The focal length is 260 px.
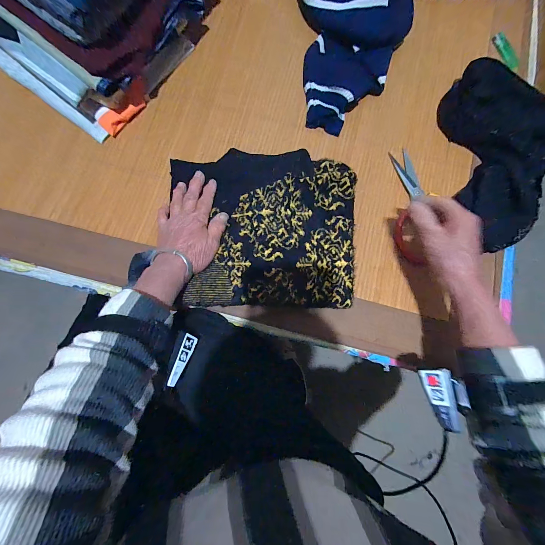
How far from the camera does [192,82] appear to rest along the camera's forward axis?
0.466 meters

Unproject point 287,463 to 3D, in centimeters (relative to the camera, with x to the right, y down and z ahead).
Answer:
(1.6, 19.8, 27.1)

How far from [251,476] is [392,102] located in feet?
1.956

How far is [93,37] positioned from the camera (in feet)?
1.141

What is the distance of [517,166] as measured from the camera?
0.408 meters

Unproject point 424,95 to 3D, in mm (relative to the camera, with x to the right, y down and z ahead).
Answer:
(278, -324, 460)

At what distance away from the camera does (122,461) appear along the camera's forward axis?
0.711 feet

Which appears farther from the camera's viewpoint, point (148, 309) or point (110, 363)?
point (148, 309)

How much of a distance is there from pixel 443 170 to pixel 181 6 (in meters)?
0.521

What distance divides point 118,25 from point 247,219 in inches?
12.87

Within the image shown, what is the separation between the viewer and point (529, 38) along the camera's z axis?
47.2cm

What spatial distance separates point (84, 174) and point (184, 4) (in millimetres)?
331

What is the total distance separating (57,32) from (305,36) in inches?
15.22

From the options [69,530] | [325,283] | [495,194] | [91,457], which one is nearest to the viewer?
[69,530]

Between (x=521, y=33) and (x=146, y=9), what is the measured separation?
672 millimetres

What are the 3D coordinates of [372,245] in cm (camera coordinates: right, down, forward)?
(16.4, -4.5, 41.9)

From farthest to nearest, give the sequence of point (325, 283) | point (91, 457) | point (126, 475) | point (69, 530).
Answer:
point (325, 283) → point (126, 475) → point (91, 457) → point (69, 530)

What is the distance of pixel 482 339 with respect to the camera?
275mm

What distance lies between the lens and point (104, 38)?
1.179 ft

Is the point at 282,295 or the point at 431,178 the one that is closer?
the point at 282,295

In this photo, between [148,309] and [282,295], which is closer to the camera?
[148,309]

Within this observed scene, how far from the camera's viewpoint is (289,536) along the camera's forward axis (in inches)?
7.87

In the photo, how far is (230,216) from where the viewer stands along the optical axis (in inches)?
15.59
